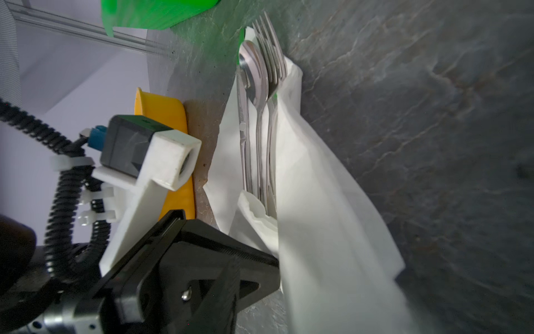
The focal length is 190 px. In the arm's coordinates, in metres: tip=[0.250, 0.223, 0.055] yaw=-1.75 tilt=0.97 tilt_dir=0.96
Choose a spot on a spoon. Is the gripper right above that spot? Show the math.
Spoon: at (253, 65)
Spot straight below the gripper: (319, 240)
Offset right in the picture ≈ -0.055 m
Offset up in the picture ≈ 0.111 m
Picture right, in the arm's axes = (cos(yaw), sin(yaw)) = (cos(-1.75), sin(-1.75)) = (-0.178, -0.984)
Picture up, in the arm's axes = (-sin(yaw), cos(yaw)) = (0.984, -0.178)
Move = offset right × picture right + offset up × picture up = -0.055 × (-0.178, -0.984) + 0.111 × (0.984, -0.178) = (0.119, 0.034) m
Target = tip + move = (0.250, 0.223) + (0.119, 0.034) = (0.369, 0.257) m
Distance to move = √(0.119² + 0.034²) = 0.124 m
Lined up (within 0.02 m)? 0.124 ≥ 0.02, so no
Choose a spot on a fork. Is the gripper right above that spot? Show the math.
Fork: at (267, 39)
Spot straight below the gripper: (319, 240)
Offset right in the picture ≈ -0.049 m
Offset up in the picture ≈ 0.128 m
Picture right, in the arm's axes = (cos(yaw), sin(yaw)) = (cos(-1.75), sin(-1.75)) = (-0.178, -0.984)
Picture up, in the arm's axes = (-sin(yaw), cos(yaw)) = (0.984, -0.178)
Move = offset right × picture right + offset up × picture up = -0.049 × (-0.178, -0.984) + 0.128 × (0.984, -0.178) = (0.135, 0.025) m
Target = tip + move = (0.250, 0.223) + (0.135, 0.025) = (0.385, 0.248) m
Distance to move = √(0.135² + 0.025²) = 0.137 m
Lined up (within 0.02 m)? 0.137 ≥ 0.02, so no
